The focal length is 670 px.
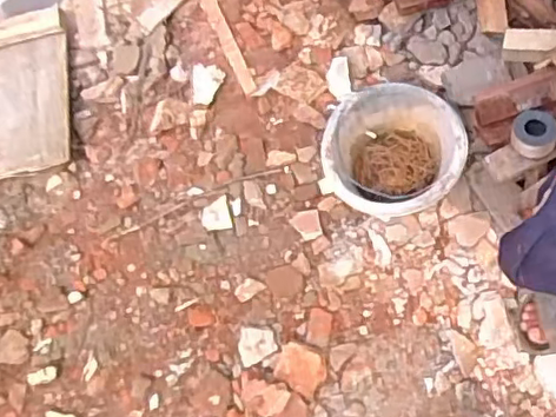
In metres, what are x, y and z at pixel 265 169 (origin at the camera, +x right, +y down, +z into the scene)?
(-0.020, -0.083, 1.404)

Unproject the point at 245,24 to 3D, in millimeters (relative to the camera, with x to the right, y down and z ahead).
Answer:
(-68, -412, 1502)

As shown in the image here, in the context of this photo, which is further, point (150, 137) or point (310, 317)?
point (150, 137)

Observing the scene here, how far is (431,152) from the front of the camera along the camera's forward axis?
129.9 centimetres

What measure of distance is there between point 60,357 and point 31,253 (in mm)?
215

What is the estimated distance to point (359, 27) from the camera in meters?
1.442

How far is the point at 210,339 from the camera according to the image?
4.325ft

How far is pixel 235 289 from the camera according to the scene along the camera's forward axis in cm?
133.8

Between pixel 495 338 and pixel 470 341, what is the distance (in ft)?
0.154

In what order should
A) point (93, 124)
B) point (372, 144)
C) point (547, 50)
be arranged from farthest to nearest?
point (93, 124)
point (372, 144)
point (547, 50)

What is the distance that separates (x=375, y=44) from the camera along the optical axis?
4.707 ft

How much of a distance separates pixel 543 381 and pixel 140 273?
787 millimetres

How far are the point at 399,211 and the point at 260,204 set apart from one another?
326mm

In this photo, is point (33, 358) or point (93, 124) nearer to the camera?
point (33, 358)

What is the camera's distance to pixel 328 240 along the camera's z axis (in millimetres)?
1334

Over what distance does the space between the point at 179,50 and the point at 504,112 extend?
726 mm

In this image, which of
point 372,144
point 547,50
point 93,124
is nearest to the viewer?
point 547,50

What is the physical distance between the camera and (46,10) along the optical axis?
1534 millimetres

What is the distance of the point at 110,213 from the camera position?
1.423 meters

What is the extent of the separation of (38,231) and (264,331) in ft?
1.634

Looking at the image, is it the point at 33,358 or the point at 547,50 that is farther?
the point at 33,358

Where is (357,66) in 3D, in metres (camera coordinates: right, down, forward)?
(0.176, -0.313, 1.450)

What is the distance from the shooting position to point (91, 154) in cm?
146.6
